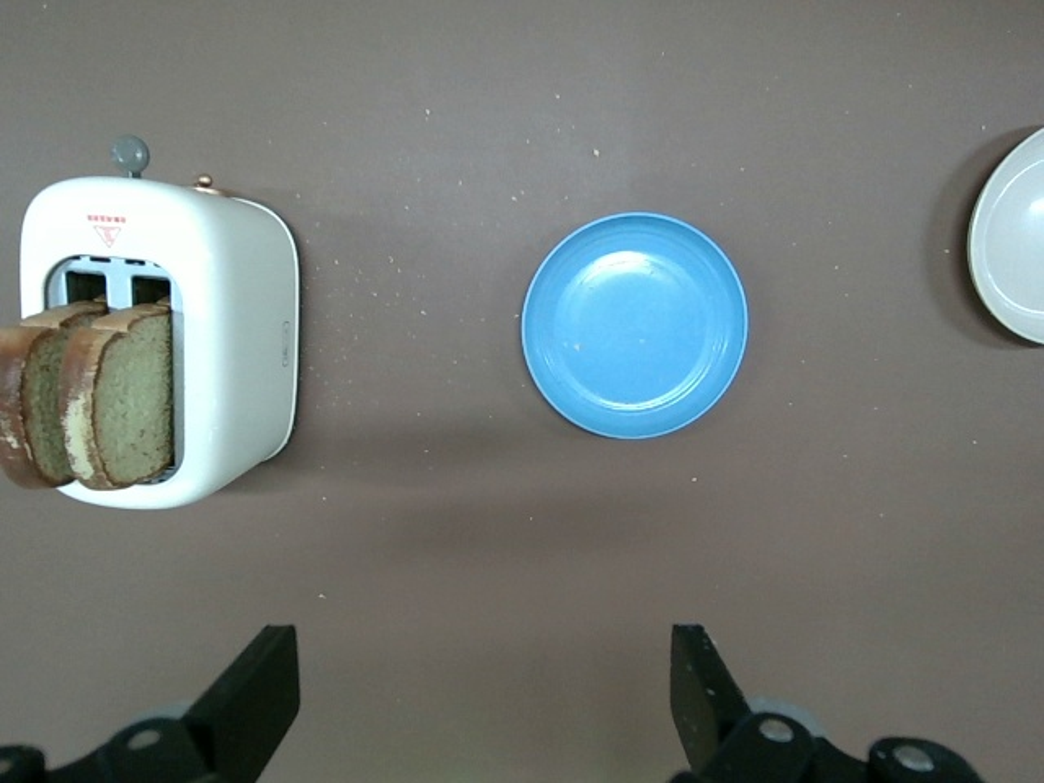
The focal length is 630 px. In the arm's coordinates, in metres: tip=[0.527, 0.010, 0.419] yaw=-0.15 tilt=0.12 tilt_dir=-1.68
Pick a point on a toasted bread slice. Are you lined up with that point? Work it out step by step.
Toasted bread slice: at (35, 464)
Where the gripper would land: (513, 369)
Offset right in the picture: about -0.268 m
Offset up in the picture: about -0.010 m
Picture right, in the arm's axes = (cos(yaw), sin(yaw)) = (cos(-0.15), sin(-0.15)) = (0.989, -0.149)
Picture up, in the arm's axes = (-sin(yaw), cos(yaw)) = (0.149, 0.989)
Move = offset right * picture right + offset up * picture up = -0.268 * (0.989, -0.149) + (-0.010) * (0.149, 0.989) = (-0.267, 0.030) m
Target = tip + move = (0.527, 0.010) + (-0.267, 0.030) = (0.260, 0.040) m
Length of the move = sqrt((-0.267)^2 + 0.030^2) = 0.269 m
Lined up (within 0.02 m)? 0.269 >= 0.02, so no
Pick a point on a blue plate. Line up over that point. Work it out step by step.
Blue plate: at (637, 305)
Where the gripper would land: (513, 369)
Offset right in the picture: about 0.112 m
Offset up in the picture: about 0.056 m
Picture right, in the arm's axes = (cos(yaw), sin(yaw)) = (cos(-0.15), sin(-0.15)) = (0.989, -0.149)
Picture up, in the arm's axes = (-sin(yaw), cos(yaw)) = (0.149, 0.989)
Move = offset right * picture right + offset up * picture up = 0.112 * (0.989, -0.149) + 0.056 * (0.149, 0.989) = (0.119, 0.039) m
Target = tip + move = (0.527, 0.010) + (0.119, 0.039) = (0.646, 0.049) m
Length of the move = sqrt(0.119^2 + 0.039^2) = 0.125 m
Lined up before the move (within 0.02 m)? 0.125 >= 0.02, so no
